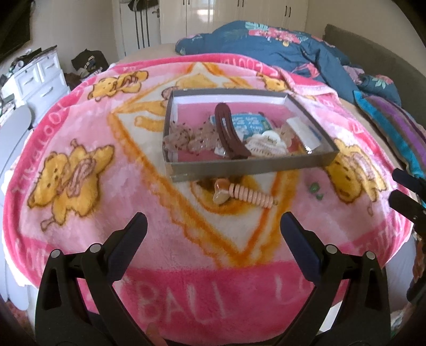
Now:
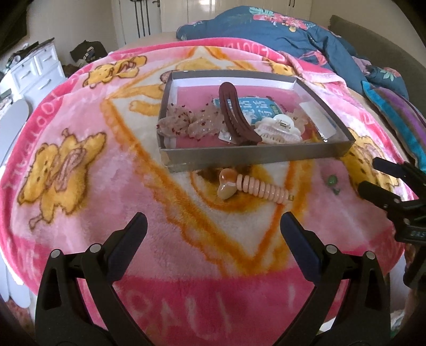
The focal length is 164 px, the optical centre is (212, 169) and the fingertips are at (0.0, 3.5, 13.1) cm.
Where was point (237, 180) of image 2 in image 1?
[229, 188]
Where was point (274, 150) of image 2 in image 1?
[263, 162]
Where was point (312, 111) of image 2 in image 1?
[298, 126]
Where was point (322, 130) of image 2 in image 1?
[306, 143]
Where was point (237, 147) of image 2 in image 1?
[230, 161]
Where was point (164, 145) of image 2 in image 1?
[168, 159]
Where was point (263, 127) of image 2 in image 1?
[252, 143]
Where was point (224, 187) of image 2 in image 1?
[218, 194]
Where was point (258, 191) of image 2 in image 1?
[247, 197]
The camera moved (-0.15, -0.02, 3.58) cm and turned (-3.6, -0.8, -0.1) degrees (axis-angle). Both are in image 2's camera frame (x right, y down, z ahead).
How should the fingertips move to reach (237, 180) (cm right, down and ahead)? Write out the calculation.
In image 1: (229, 188)
Lens distortion: small
With the camera's turn undone = (229, 188) rotated by (3.6, 0.8, 0.1) degrees = (231, 178)
Shift in x = 231 - 237 = -6 px, too small to triangulate
Depth by eye ~ 16.9 cm
Right of the camera = (x - centre x) * depth / focal length = (237 - 212) * 16.9 / 164 = 2.6 cm
Down from the camera = (y - centre y) * depth / focal length = (180 - 169) * 16.9 / 164 = 1.1 cm
From the fingertips = (right, down, depth) - fingertips = (2.6, 1.1, 16.9) - (0.0, 3.5, 13.1) = (2.6, -2.4, 3.8) cm
Would closing now pinch that exact spot? no
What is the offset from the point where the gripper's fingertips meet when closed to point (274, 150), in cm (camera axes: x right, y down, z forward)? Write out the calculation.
In image 1: (263, 162)
Lens distortion: small
With the camera's turn undone = (263, 162) rotated by (3.6, 0.8, 0.1) degrees = (266, 152)
Shift in x = 266 - 274 = -8 px, too small to triangulate
Depth by eye ~ 18.1 cm
Right of the camera ~ 7.2 cm
Down from the camera ~ -2.3 cm
From the fingertips = (right, down, depth) - fingertips = (7.2, -2.3, 18.1) - (0.0, 3.5, 13.1) = (7.2, -5.8, 5.0) cm
Would closing now pinch that exact spot? no
